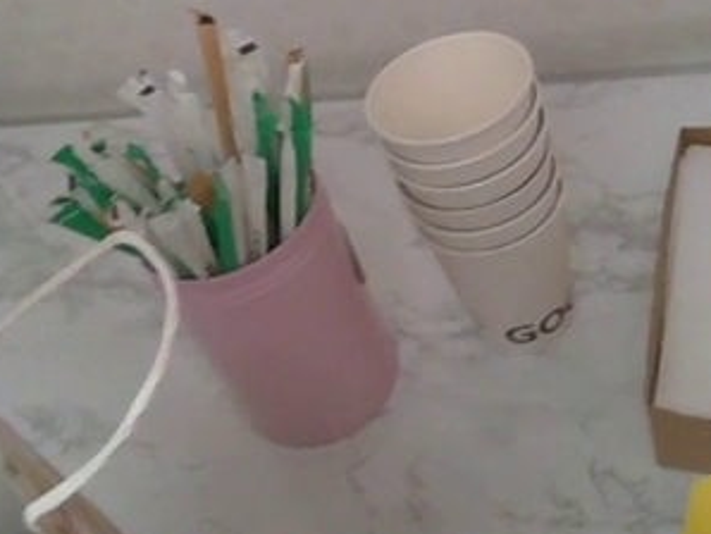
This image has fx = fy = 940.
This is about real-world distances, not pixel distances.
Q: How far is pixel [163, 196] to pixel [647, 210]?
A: About 13.3 inches
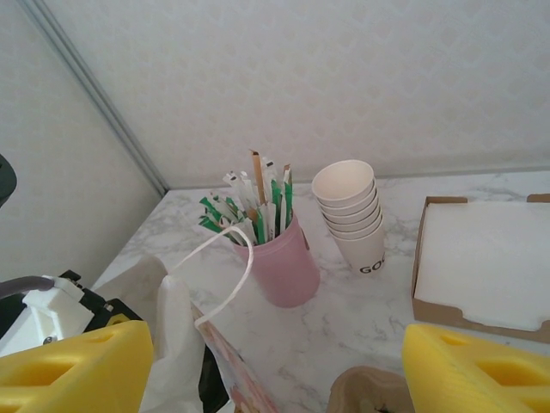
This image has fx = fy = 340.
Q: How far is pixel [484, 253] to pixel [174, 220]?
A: About 28.0 inches
